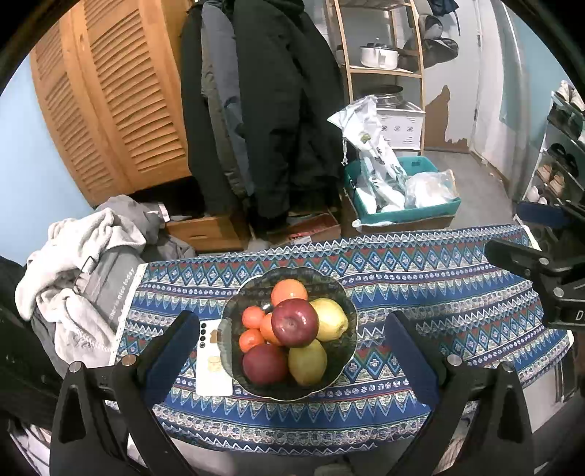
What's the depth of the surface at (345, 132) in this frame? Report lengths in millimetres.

506 mm.

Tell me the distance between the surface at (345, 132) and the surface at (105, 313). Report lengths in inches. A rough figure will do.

30 in.

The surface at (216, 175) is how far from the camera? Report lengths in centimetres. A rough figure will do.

62 cm.

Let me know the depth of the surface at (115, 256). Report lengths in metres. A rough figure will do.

0.46 m.

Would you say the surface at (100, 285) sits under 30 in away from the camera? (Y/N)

Y.

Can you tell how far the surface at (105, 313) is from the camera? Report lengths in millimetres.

400 mm.

